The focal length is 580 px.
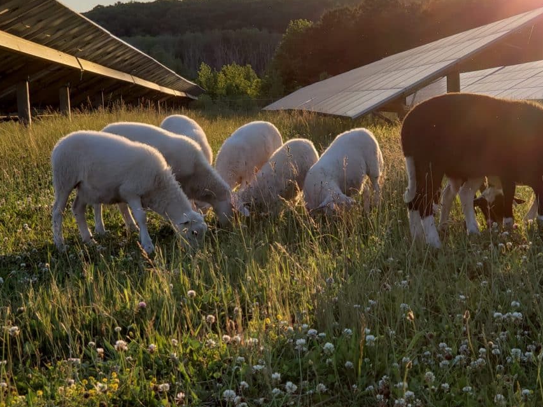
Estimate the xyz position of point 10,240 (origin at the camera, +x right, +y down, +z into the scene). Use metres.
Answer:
(-2.60, 0.36, 5.86)

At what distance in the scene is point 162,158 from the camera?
6105 mm

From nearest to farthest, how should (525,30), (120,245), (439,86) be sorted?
(120,245)
(525,30)
(439,86)

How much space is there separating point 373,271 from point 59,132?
9815 mm

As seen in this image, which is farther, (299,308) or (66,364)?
(299,308)

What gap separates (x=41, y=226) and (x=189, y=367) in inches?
167

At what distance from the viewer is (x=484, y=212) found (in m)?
5.50

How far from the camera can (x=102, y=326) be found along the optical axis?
3.30m

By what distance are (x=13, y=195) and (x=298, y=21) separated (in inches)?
1735

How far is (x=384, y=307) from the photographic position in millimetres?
3430

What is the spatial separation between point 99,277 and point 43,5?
34.5 ft

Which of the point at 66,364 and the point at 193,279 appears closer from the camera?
the point at 66,364

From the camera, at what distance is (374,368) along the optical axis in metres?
2.79

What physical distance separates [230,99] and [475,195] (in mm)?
34743

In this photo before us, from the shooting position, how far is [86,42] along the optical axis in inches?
687

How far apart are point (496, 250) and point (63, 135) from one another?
9691 millimetres

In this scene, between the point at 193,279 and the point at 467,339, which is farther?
the point at 193,279

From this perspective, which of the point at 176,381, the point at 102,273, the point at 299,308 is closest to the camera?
the point at 176,381

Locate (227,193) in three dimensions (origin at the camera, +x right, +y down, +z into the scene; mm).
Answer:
(-534, -120, 7103)

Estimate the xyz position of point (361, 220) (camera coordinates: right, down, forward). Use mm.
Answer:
(938, 183, 6063)

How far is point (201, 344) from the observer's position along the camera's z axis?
3069 millimetres

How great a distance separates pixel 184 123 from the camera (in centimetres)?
882

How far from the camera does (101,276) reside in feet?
14.3
